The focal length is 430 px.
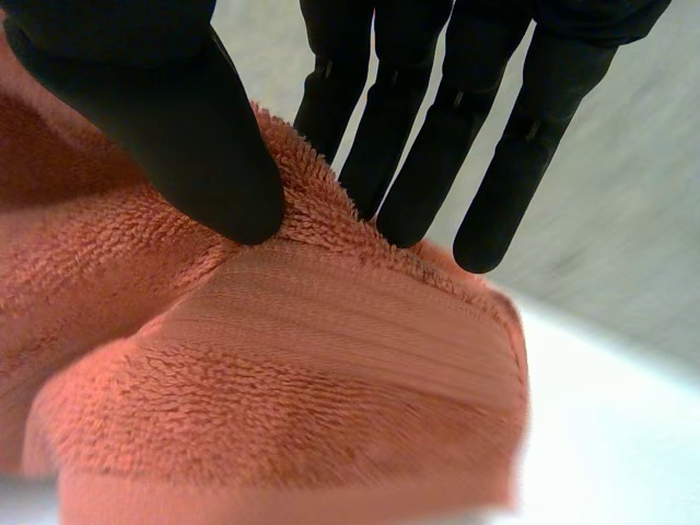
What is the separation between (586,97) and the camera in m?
0.495

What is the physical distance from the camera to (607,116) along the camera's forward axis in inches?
19.22

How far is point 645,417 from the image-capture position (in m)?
0.391

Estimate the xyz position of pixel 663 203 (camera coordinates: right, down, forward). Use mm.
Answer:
(352, -61, 474)

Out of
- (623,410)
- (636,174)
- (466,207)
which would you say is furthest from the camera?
(466,207)

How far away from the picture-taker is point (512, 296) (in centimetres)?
57.6

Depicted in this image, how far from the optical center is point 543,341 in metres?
0.492

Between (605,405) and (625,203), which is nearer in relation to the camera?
(605,405)

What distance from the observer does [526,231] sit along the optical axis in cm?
55.3

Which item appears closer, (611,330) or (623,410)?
(623,410)

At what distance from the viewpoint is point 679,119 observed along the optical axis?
0.455 metres

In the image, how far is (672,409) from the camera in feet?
1.392

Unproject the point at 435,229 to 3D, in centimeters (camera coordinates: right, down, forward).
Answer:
(12.8, -4.2, 61.6)

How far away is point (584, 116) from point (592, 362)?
0.283 metres

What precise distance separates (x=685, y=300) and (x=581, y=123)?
0.232 metres

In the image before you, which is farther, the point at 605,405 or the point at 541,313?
the point at 541,313

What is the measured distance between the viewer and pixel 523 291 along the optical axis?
56.7cm

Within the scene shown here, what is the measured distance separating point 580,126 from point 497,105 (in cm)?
10.2

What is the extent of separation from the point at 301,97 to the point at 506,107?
1.062 ft

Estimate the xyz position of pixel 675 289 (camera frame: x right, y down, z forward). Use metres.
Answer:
(0.371, 0.034, 0.481)

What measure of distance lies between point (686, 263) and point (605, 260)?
77 millimetres

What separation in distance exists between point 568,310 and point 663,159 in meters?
0.201

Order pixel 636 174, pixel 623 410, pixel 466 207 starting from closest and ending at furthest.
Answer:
1. pixel 623 410
2. pixel 636 174
3. pixel 466 207
